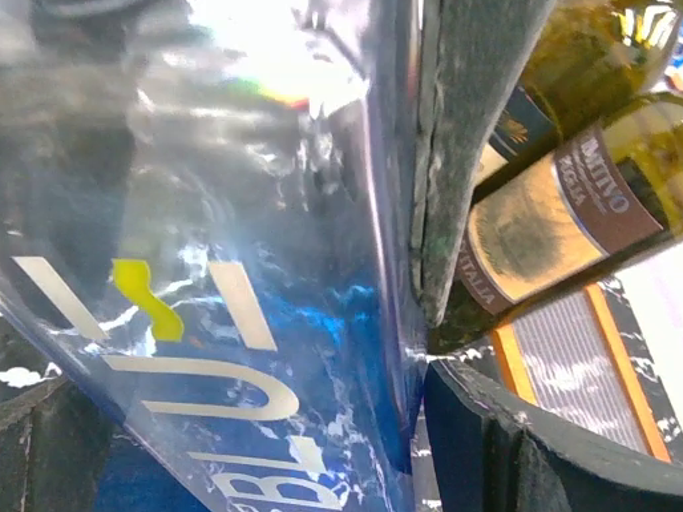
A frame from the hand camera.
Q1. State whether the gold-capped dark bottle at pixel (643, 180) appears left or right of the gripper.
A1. Right.

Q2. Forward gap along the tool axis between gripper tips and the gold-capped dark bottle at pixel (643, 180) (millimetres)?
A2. ~125 millimeters.

